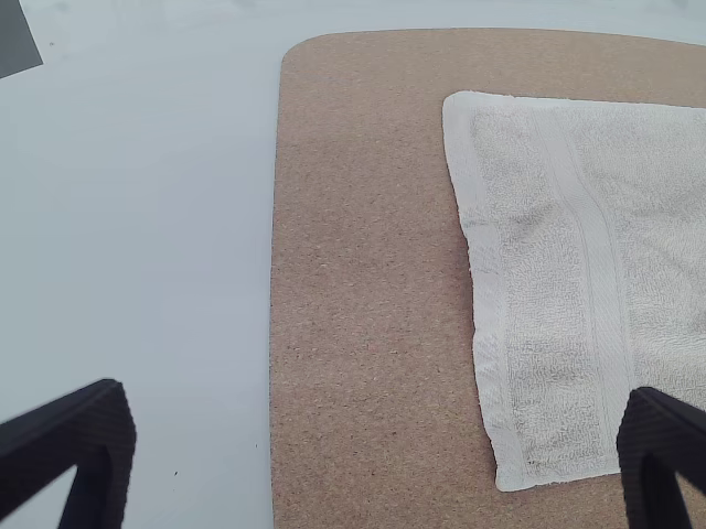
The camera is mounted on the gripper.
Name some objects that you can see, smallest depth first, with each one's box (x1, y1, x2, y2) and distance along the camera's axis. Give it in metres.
1. brown cork board: [270, 29, 706, 529], 0.288 m
2. white towel: [443, 91, 706, 490], 0.347 m

